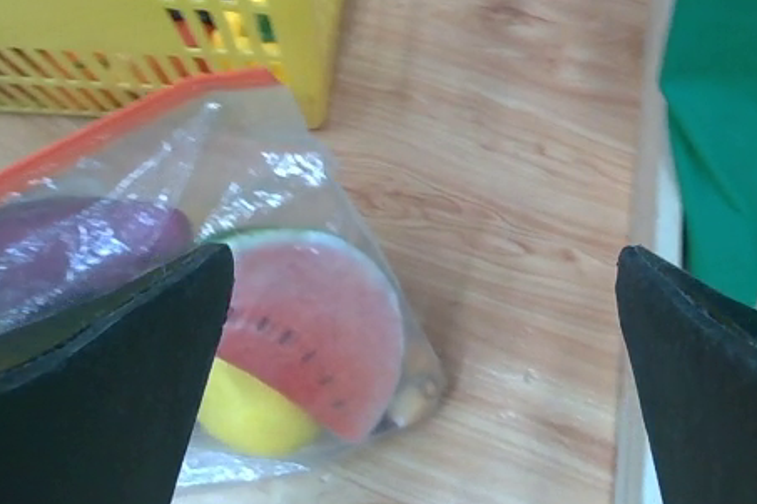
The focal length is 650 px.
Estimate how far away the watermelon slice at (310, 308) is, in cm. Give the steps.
True size ≈ 7.7 cm
Endpoints: (262, 381), (352, 246)
Size in the image = sqrt((352 - 262)^2 + (381 - 246)^2) = 162 px
Distance from the camera = focal length * true size / size in the image = 650 * 7.7 / 162 = 30.9 cm
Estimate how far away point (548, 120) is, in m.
0.50
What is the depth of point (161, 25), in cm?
34.5
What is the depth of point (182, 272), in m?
0.12
